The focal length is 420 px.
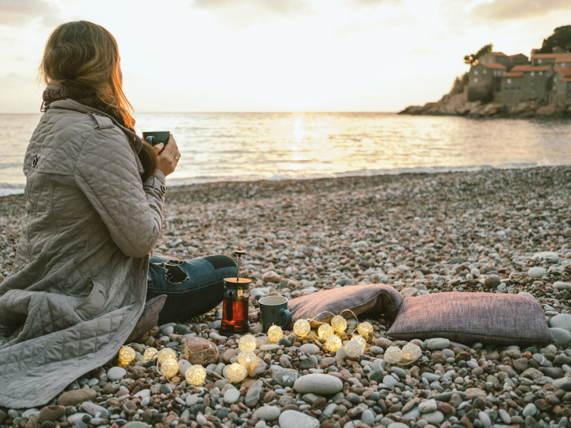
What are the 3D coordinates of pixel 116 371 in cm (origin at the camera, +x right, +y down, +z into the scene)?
(-109, 102, 269)

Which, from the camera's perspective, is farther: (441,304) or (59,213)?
(441,304)

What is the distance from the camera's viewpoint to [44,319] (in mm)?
2527

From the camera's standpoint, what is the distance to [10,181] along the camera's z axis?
16.7 meters

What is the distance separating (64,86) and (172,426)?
2073 mm

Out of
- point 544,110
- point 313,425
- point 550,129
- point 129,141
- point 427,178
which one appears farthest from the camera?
point 544,110

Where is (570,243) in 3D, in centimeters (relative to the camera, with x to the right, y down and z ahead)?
(394, 41, 594)

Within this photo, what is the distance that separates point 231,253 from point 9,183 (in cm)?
1385

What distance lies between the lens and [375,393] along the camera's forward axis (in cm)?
242

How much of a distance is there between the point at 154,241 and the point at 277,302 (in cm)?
130

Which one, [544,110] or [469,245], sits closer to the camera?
[469,245]

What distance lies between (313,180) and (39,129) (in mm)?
13548

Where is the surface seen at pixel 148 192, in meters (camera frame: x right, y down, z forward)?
(-0.94, -0.15, 2.86)

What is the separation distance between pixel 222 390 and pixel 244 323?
0.89m

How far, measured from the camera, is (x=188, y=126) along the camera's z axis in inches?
2332

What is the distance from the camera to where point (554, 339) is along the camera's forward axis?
291 cm

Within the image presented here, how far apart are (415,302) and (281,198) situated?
8.99 m

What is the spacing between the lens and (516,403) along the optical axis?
2305mm

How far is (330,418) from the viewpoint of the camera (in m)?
2.28

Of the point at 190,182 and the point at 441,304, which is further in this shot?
the point at 190,182

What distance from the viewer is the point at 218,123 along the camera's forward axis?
65.6 m

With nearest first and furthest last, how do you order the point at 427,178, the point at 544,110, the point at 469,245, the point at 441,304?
1. the point at 441,304
2. the point at 469,245
3. the point at 427,178
4. the point at 544,110

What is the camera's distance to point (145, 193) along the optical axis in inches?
111
